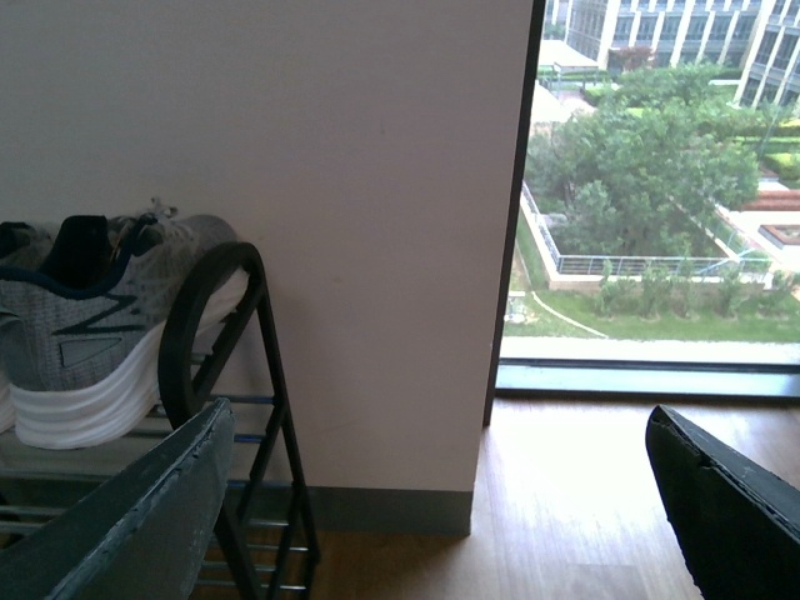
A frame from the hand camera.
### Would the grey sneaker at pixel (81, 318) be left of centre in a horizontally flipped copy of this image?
No.

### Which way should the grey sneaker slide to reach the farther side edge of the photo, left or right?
Right.

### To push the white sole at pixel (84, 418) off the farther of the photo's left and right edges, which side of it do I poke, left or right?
Left.

